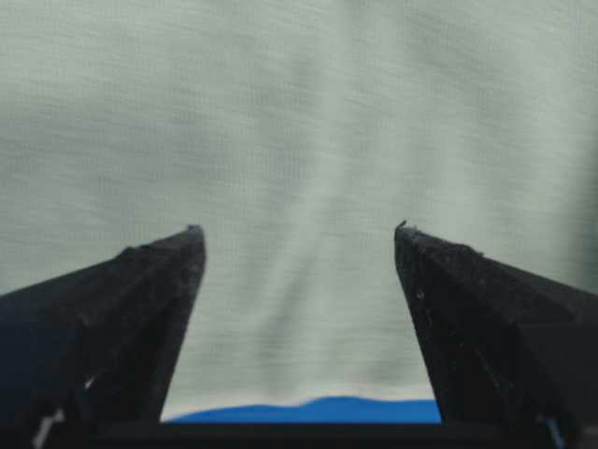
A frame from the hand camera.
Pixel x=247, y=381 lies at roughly 22.4 cm from the camera.
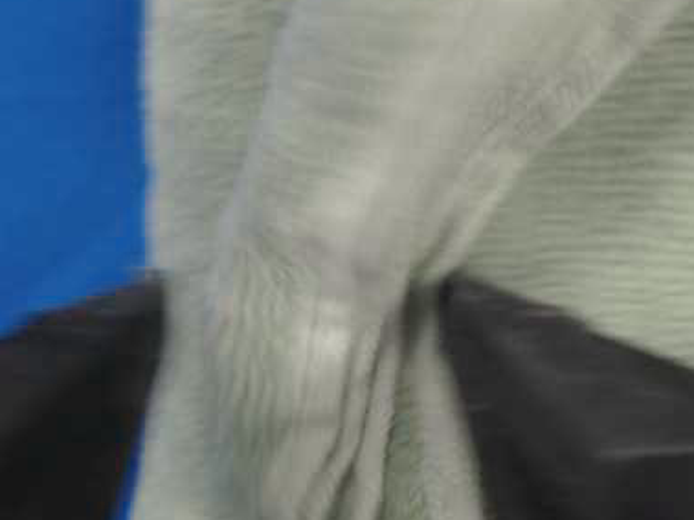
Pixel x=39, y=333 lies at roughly 12.5 cm from the camera.
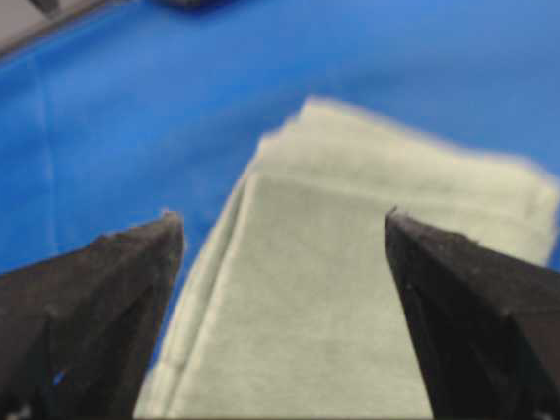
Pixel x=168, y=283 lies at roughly 15.3 cm from the camera.
